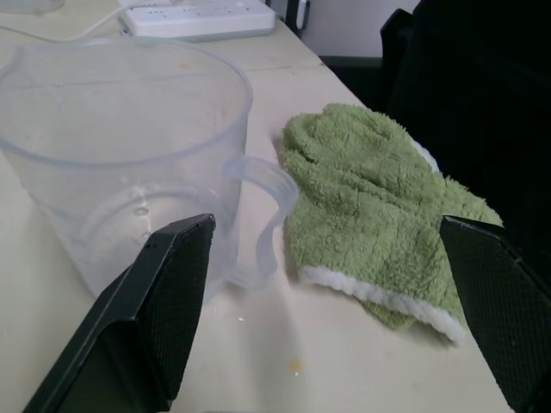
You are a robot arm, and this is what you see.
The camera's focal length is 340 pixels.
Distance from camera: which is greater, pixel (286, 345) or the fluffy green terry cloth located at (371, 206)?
the fluffy green terry cloth located at (371, 206)
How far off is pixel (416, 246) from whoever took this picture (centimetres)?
approximately 19.1 centimetres
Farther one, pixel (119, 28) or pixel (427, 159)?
pixel (119, 28)
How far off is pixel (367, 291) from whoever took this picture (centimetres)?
approximately 18.7 centimetres
